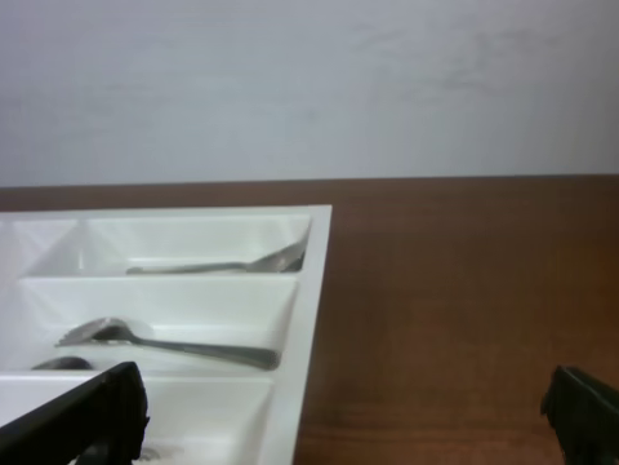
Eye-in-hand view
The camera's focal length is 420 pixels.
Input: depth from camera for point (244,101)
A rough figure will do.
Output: 578 mm
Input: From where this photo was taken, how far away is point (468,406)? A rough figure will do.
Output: 290 mm
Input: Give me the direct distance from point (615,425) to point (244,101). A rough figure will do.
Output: 571 mm
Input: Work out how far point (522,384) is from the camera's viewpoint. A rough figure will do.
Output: 298 mm
